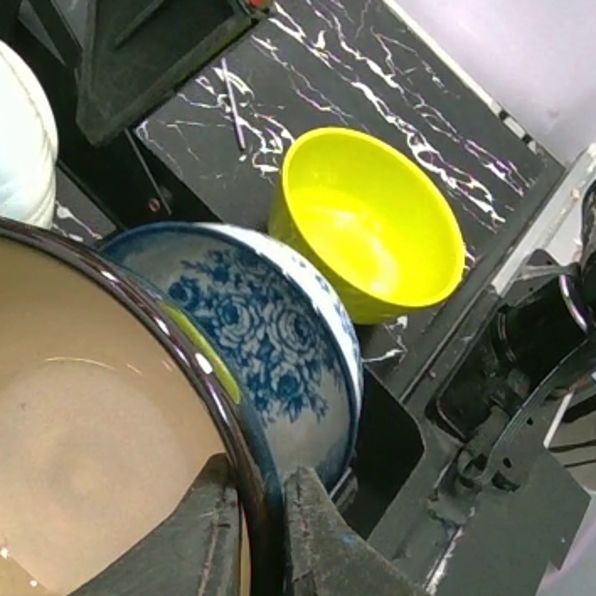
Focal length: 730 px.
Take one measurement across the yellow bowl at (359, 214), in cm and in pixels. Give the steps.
True size: about 11.3 cm
Edges: (293, 146), (441, 300)
Size in pixels = sqrt((441 - 293)^2 + (300 - 146)^2) = 214 px
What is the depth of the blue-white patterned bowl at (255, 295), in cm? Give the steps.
True size: about 8.6 cm
Edges: (179, 225), (354, 438)
Size in pixels = sqrt((354 - 179)^2 + (438 - 225)^2) = 276 px
Depth = focal length * true size / size in pixels = 730 * 8.6 / 276 = 22.7 cm
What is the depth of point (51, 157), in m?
0.246
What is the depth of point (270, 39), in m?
0.496
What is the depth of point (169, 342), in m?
0.120
